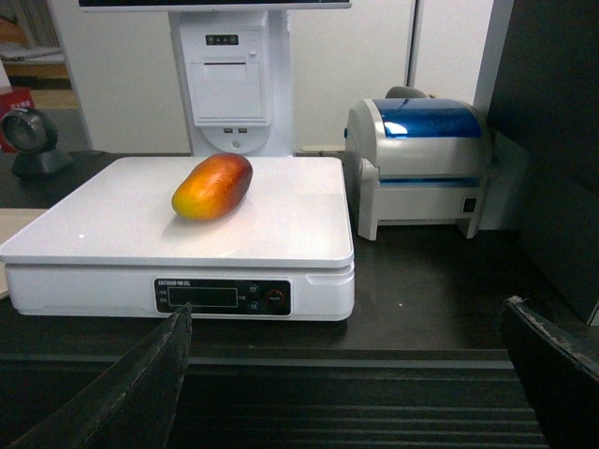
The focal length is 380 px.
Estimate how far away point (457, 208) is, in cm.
51.5
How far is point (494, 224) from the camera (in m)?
0.552
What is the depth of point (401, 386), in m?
0.398
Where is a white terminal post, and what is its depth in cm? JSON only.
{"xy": [226, 79], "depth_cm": 57.0}
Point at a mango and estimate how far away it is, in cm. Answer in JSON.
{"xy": [212, 185], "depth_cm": 38.9}
